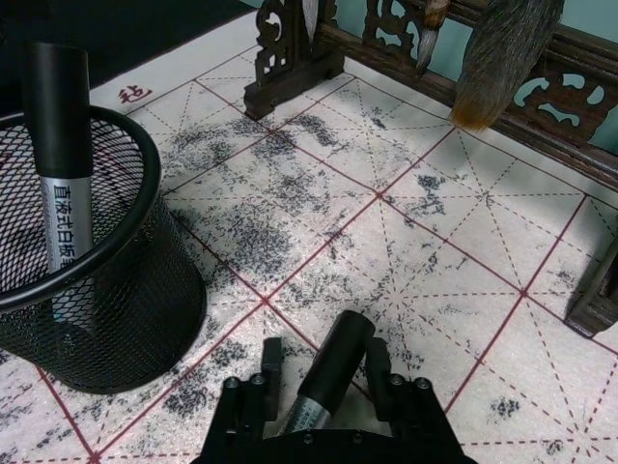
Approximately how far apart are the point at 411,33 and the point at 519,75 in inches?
3.03

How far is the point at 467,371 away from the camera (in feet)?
0.59

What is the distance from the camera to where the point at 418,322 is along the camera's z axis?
196 millimetres

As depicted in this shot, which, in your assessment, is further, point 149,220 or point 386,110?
point 386,110

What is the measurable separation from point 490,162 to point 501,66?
0.377 feet

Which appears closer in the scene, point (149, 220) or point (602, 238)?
point (149, 220)

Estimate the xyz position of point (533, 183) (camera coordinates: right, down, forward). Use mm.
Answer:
(153, -33, 255)

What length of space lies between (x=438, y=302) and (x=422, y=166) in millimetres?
103

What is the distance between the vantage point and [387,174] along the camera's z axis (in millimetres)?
258

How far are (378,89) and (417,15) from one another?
0.364 ft

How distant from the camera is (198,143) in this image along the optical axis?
27.6cm

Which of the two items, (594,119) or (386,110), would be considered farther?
(386,110)

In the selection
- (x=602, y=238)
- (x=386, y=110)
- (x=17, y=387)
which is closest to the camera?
(x=17, y=387)

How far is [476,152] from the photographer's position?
0.891 feet

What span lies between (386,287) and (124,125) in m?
0.15

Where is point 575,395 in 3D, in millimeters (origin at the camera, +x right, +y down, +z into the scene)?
(125, 76, 175)

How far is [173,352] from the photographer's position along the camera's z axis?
0.582 feet

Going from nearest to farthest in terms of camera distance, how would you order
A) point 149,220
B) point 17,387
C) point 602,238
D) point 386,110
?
1. point 149,220
2. point 17,387
3. point 602,238
4. point 386,110

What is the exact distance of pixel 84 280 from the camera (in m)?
0.11

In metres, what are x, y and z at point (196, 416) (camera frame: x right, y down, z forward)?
(-0.049, 0.083, 0.170)

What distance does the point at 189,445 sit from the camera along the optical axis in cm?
16.3

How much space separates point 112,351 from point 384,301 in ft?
0.43

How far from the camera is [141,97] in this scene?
0.31 metres
